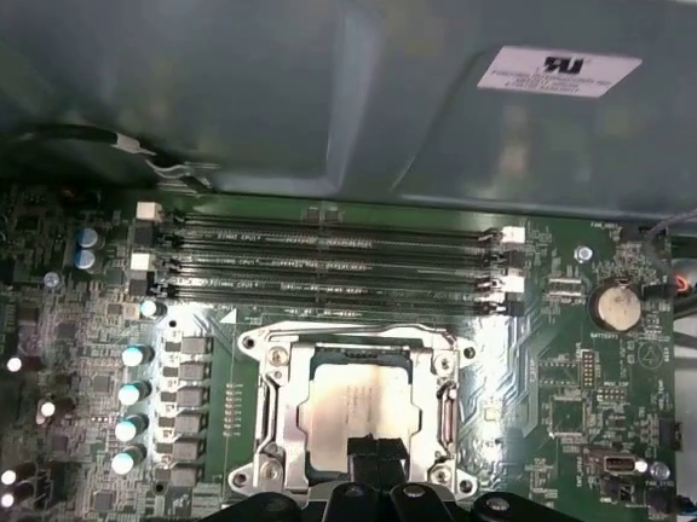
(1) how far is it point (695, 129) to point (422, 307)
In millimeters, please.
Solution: 114
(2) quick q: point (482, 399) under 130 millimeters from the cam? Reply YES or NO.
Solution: NO.
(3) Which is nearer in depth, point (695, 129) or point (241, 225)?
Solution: point (695, 129)
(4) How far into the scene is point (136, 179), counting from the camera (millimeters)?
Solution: 198
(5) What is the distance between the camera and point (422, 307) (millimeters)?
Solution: 209
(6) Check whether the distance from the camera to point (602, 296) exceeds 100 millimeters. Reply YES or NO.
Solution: YES.
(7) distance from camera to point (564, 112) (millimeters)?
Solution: 126
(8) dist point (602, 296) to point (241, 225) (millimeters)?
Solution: 162
